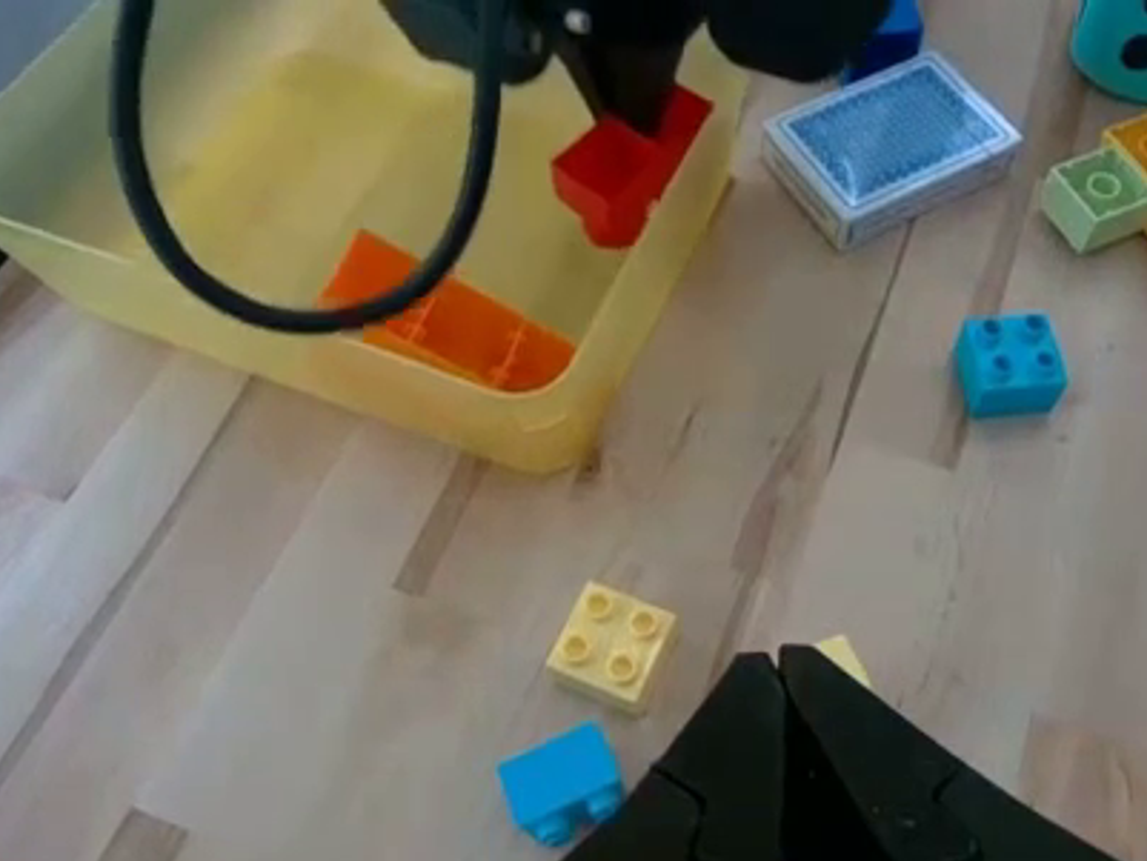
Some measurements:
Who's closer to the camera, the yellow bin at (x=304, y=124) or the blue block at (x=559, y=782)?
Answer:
the blue block
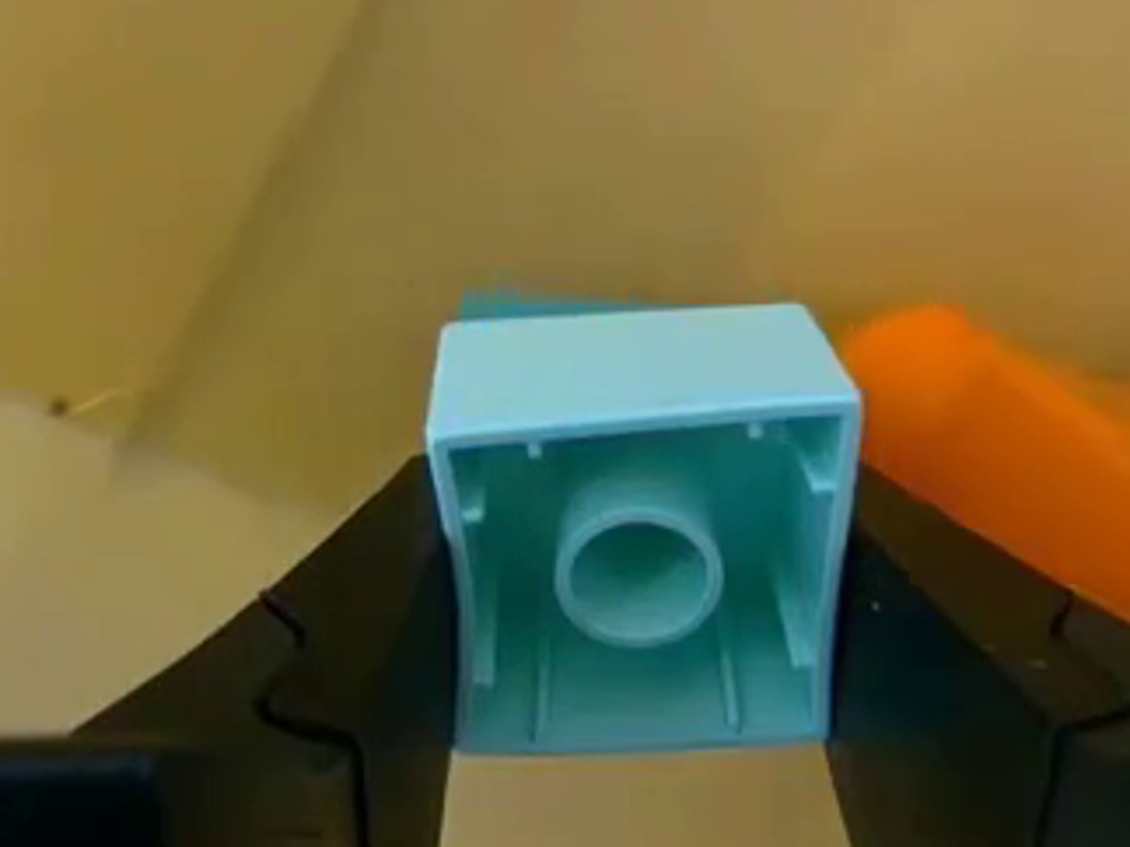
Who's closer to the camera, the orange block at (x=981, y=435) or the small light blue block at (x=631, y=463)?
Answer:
the small light blue block
